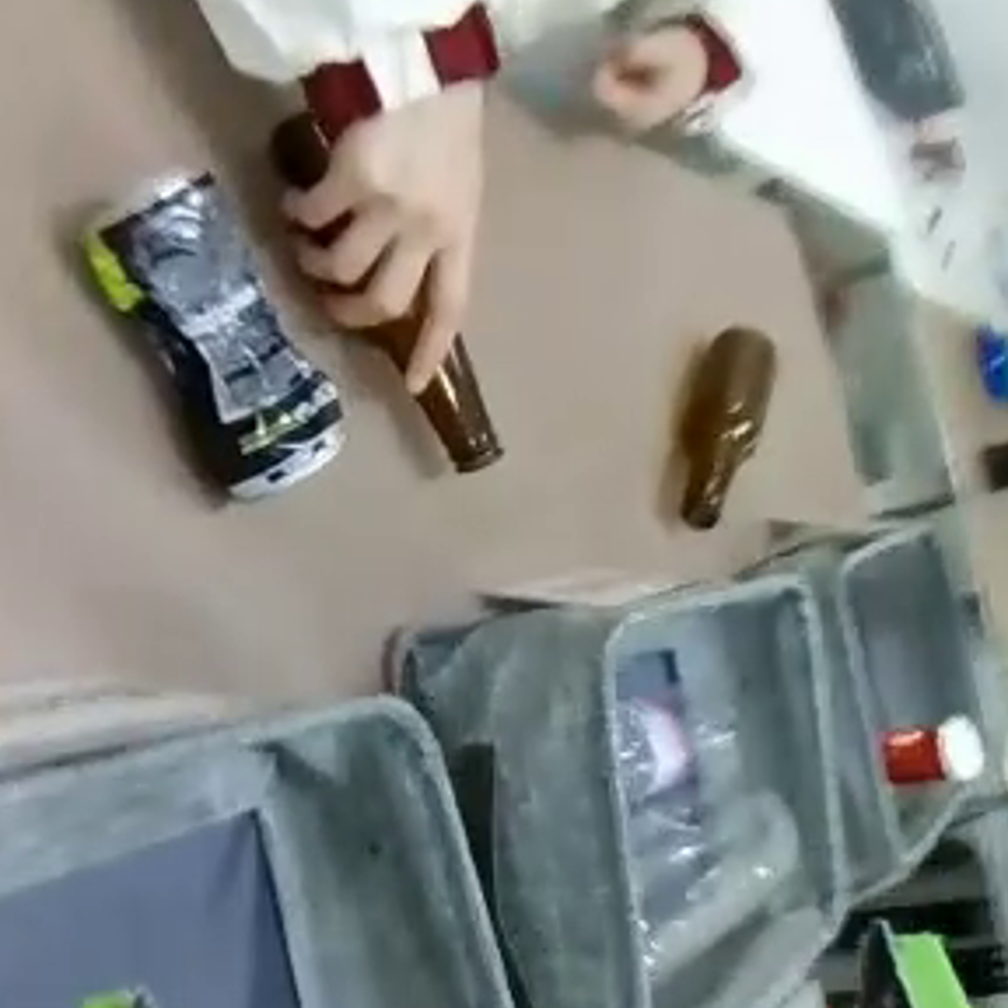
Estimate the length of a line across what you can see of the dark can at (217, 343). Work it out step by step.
Actual size ≈ 12.9 cm
Edges: (134, 193), (294, 480)
Size in pixels = √((294 - 134)² + (480 - 193)²) = 329 px
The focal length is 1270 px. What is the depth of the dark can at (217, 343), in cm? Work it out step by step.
Depth = focal length × actual size / size in pixels = 1270 × 12.9 / 329 = 49.8 cm
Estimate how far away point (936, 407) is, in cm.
204.0
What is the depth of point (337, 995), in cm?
50.4
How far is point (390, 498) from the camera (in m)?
0.606
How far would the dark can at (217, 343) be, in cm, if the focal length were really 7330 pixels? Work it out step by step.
Depth = focal length × actual size / size in pixels = 7330 × 12.9 / 329 = 287.4 cm
